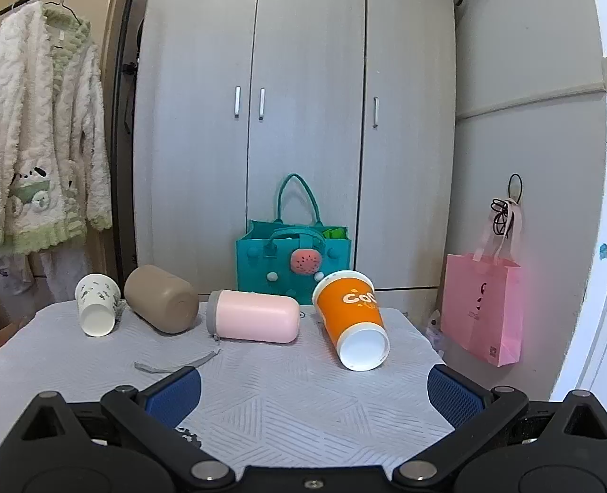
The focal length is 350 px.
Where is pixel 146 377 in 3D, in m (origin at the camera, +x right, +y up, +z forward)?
(-0.173, -0.138, 0.337)

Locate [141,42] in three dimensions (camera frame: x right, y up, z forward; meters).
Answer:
(-0.494, 0.641, 0.864)

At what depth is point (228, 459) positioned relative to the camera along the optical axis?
238 millimetres

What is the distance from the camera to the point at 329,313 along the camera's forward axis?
1.417 ft

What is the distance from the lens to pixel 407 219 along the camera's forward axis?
3.809 ft

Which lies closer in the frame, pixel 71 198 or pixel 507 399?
pixel 507 399

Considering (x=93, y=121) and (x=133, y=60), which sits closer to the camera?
(x=93, y=121)

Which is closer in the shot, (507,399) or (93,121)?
(507,399)

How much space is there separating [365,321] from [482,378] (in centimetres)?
75.8

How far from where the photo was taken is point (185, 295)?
43.6 cm

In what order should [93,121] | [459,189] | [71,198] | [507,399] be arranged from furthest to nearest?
1. [459,189]
2. [93,121]
3. [71,198]
4. [507,399]

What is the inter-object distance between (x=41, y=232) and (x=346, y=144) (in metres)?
0.886

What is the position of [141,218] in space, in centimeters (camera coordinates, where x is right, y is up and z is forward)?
(-49.3, 9.7, 99.5)

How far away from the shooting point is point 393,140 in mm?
1089

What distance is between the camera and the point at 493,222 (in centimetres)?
87.7

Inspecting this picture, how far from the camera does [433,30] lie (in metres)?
1.021

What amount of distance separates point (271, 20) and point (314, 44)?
0.159 m

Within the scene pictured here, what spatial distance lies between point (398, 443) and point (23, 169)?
2.842ft

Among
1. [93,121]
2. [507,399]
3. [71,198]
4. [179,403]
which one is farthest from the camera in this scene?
[93,121]

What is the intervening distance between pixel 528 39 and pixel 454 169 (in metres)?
0.580

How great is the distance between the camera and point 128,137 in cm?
117.7

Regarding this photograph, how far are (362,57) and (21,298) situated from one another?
154.2 centimetres

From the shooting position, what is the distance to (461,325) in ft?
3.114
